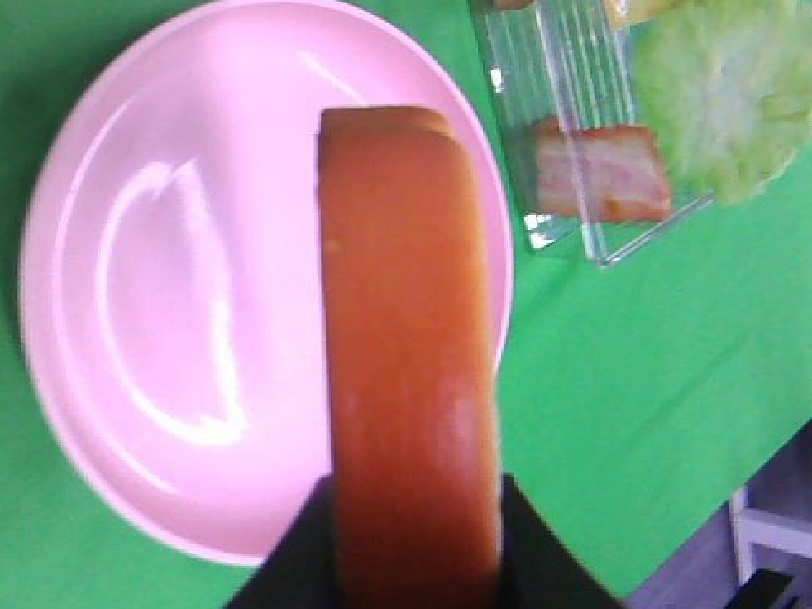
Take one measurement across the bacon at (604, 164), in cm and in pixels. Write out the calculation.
Actual span ≈ 4.5 cm
Endpoints: (599, 221), (608, 129)
Apparent span = sqrt((608 - 599)^2 + (221 - 129)^2) = 92 px
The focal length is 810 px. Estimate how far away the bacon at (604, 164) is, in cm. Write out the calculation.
Distance from the camera = focal length * actual span / apparent span = 810 * 4.5 / 92 = 39.6 cm
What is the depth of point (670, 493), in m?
0.53
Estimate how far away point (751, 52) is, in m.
0.42
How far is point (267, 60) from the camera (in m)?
0.31
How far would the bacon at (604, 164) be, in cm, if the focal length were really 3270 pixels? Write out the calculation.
Distance from the camera = focal length * actual span / apparent span = 3270 * 4.5 / 92 = 159.9 cm
